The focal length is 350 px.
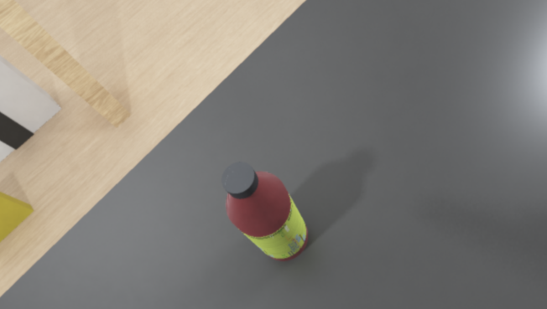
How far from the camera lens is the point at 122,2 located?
234.5cm

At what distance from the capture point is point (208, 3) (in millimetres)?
2083

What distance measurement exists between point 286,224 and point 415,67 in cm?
33.5

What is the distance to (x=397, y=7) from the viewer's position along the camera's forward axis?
594 millimetres

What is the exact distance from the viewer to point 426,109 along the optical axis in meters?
0.490

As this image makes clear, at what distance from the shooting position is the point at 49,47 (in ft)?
4.373

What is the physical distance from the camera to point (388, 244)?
0.418 meters

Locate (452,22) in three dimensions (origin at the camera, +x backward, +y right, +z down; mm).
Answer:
(-551, 283, -210)

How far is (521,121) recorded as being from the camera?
1.474 feet

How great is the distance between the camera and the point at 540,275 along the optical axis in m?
0.370

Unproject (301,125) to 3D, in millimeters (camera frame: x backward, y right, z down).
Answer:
(-528, 42, -45)

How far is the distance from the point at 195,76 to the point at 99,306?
1.478 metres

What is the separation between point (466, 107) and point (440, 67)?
78 millimetres

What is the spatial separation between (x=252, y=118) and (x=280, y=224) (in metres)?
0.254
